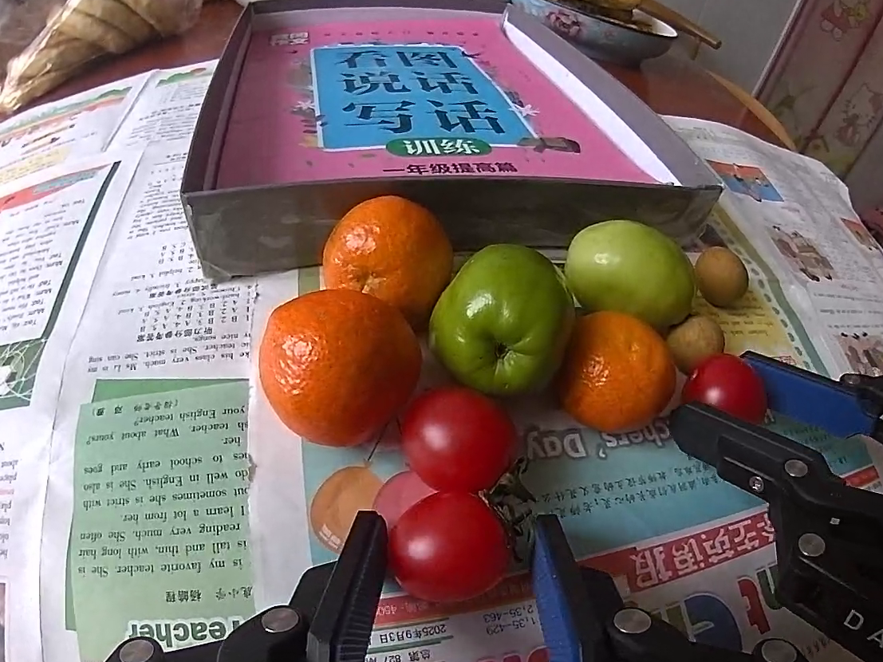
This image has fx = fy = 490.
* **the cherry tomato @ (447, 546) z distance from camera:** 4 inches
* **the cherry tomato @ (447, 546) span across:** 1 inch
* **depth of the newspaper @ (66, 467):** 5 inches
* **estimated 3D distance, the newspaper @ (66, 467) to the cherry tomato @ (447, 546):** 5 inches
